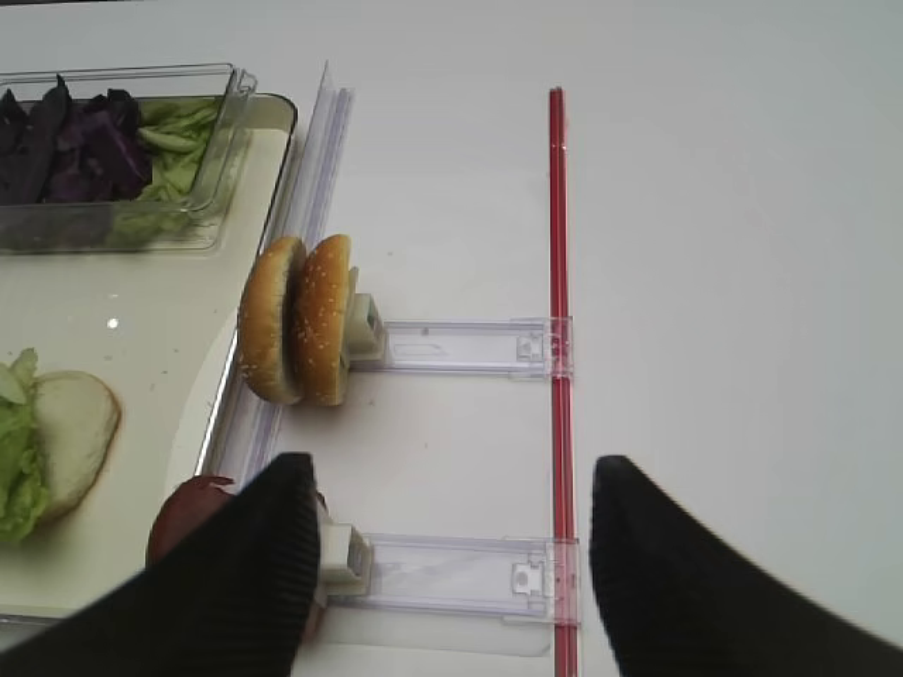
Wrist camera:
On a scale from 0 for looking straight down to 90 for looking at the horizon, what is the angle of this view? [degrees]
About 32°.

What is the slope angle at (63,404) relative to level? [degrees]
About 3°.

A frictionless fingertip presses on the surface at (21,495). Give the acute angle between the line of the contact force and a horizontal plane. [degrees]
About 77°.

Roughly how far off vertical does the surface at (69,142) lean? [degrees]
About 64°.

